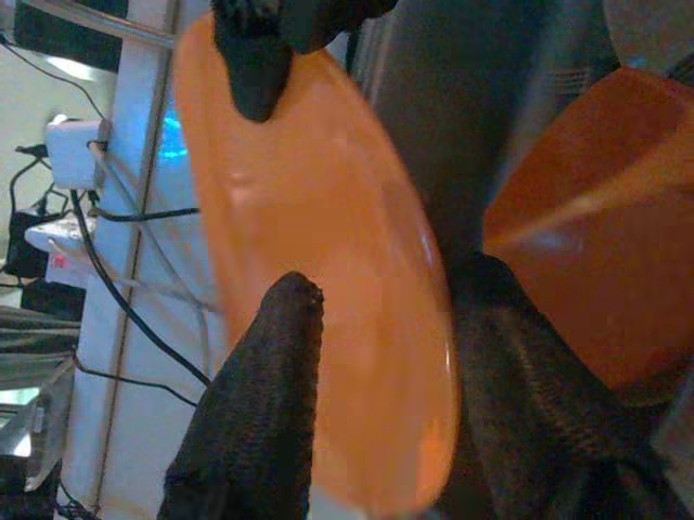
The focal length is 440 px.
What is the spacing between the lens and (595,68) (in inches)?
15.67

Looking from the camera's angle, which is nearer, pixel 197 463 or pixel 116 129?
pixel 197 463

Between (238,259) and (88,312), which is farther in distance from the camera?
(88,312)

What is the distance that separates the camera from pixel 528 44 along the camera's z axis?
435 mm

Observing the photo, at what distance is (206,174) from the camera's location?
238 mm

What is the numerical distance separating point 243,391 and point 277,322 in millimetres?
16

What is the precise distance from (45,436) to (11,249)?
0.213 m

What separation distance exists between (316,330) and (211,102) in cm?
16.3

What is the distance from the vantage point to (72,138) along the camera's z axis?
0.415m

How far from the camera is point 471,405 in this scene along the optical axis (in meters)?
0.076

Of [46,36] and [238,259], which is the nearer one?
[238,259]

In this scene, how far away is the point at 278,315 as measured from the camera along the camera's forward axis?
0.264ft

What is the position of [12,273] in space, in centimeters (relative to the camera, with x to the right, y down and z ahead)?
(-39.6, 1.1, 50.8)

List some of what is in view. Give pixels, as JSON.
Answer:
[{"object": "orange bowl", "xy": [607, 228]}]

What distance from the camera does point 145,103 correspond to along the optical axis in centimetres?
43.8

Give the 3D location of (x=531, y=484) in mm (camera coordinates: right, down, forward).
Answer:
(25, 31, 61)

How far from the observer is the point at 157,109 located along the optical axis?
0.447 metres

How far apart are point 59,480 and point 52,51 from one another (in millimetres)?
495
